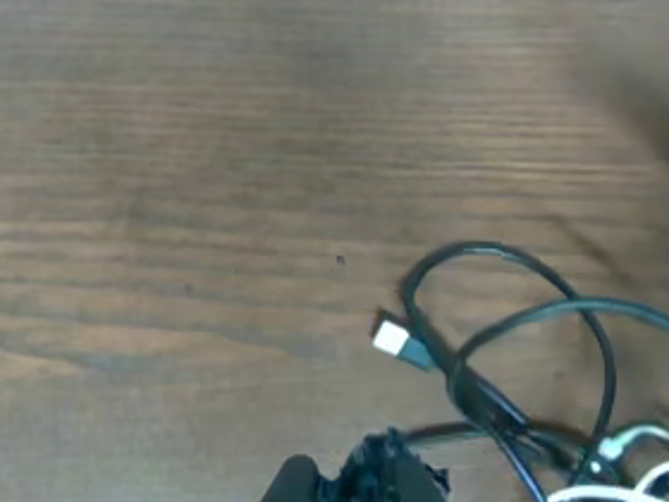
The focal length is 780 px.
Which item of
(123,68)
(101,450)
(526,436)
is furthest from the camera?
(123,68)

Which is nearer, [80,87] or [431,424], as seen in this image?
[431,424]

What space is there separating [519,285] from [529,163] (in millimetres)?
65

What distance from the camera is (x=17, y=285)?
13.64 inches

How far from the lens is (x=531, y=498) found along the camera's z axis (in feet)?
1.140

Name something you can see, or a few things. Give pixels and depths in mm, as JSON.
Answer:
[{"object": "silver plug", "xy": [397, 340], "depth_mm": 359}]

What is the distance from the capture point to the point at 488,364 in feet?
1.191

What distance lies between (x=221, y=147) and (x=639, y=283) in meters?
0.218

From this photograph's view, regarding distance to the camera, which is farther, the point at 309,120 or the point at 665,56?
the point at 665,56

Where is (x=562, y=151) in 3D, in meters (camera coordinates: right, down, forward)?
(0.119, -0.052, 0.399)

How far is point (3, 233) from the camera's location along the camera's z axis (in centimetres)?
35.2

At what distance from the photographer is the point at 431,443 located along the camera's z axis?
0.350 metres

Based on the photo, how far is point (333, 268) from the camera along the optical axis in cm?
36.6

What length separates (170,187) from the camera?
14.46 inches

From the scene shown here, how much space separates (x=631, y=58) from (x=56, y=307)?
324mm

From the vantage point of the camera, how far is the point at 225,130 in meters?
0.379

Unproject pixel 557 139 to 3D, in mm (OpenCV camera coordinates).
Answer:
(117, -58, 400)

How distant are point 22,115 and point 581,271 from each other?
28.0 cm
